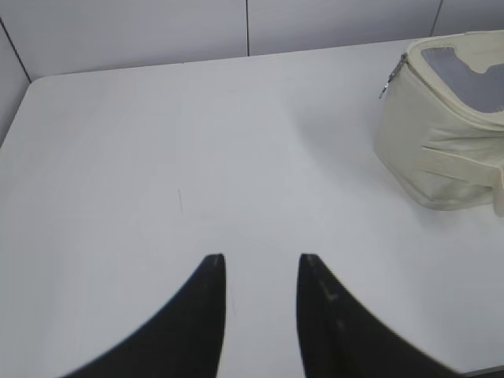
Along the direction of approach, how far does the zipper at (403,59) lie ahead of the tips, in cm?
34 cm

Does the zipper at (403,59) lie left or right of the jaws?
Right

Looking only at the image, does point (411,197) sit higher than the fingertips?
Yes

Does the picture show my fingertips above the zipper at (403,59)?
No

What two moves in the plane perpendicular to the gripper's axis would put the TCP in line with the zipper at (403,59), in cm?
16 cm right / 4 cm up

